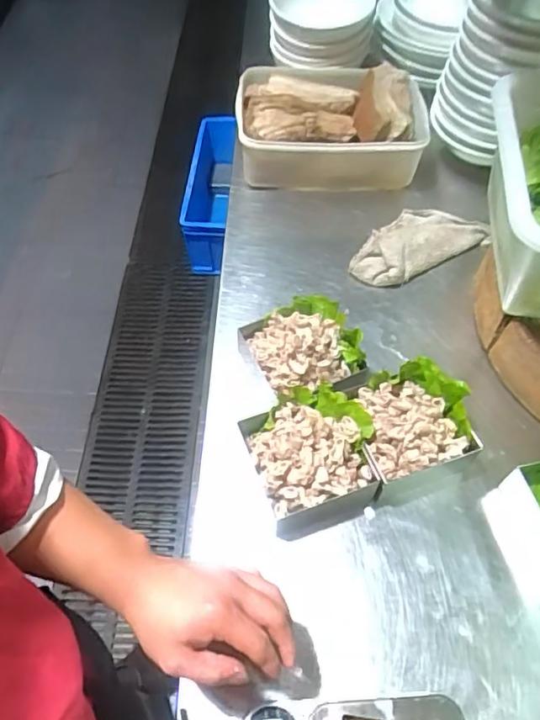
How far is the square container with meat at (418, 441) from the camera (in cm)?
64.5
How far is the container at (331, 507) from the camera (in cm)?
61.9
